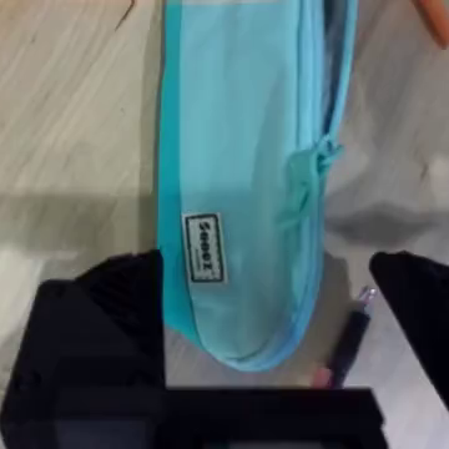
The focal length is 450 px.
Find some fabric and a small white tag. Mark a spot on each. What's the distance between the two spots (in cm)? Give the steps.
Fabric: at (257, 55), depth ≈ 18.8 cm
Small white tag: at (207, 270), depth ≈ 21.8 cm
Offset across the image ≈ 9.3 cm
Depth offset = 21.8 - 18.8 = 3.0 cm
Straight-line distance = √(offset across the image² + depth offset²) = √(9.3² + 3.0²) = 9.8 cm
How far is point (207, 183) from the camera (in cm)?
21.0
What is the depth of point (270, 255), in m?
0.19
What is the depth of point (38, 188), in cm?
24.5
